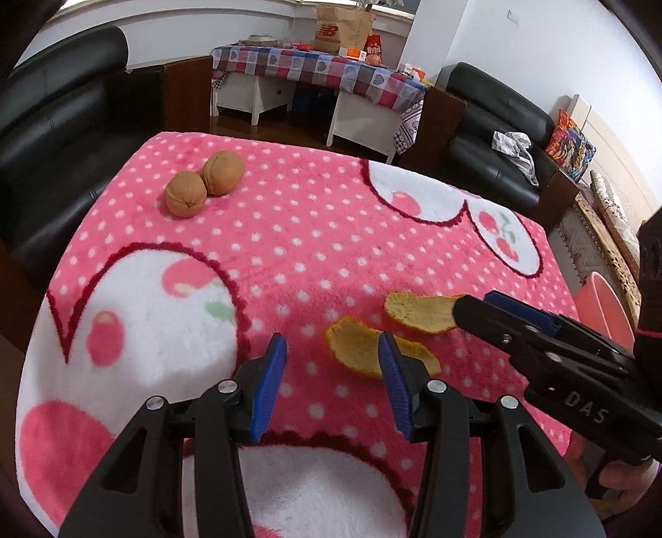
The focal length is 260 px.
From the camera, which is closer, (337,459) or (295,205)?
(337,459)

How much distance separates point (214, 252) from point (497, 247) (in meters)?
0.266

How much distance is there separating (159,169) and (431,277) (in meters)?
0.246

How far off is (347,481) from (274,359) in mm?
70

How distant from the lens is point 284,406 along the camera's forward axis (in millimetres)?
108

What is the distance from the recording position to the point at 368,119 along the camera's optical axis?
1126mm

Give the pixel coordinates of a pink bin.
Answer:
(604, 311)

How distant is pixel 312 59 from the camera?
0.934 m

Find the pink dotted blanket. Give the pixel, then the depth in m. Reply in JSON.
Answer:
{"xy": [314, 231], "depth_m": 0.181}

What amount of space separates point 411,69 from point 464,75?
401 mm

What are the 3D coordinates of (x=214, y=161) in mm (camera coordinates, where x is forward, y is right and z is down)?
(166, -89, -84)

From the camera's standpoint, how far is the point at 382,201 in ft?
0.721

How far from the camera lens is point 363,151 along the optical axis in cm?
133.4

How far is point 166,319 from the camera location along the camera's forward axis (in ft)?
0.382

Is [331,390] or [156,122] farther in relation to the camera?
[156,122]

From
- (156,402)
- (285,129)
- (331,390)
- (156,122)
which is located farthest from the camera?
(285,129)

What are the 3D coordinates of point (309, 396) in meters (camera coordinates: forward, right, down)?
(0.114, -0.011, 0.060)

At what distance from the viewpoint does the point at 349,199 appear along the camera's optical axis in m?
0.211

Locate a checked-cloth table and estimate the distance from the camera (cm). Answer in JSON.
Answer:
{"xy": [318, 70], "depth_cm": 97.0}

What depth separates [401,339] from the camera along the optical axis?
13.6 cm
